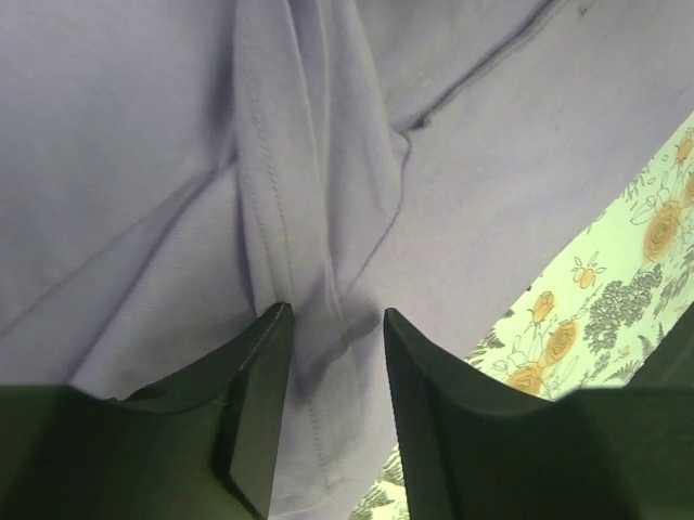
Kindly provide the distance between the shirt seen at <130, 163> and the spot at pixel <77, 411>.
3.9 inches

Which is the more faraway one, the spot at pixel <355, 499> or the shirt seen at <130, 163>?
the spot at pixel <355, 499>

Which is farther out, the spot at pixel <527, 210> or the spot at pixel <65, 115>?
the spot at pixel <527, 210>

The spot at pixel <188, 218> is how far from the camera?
4.8 inches

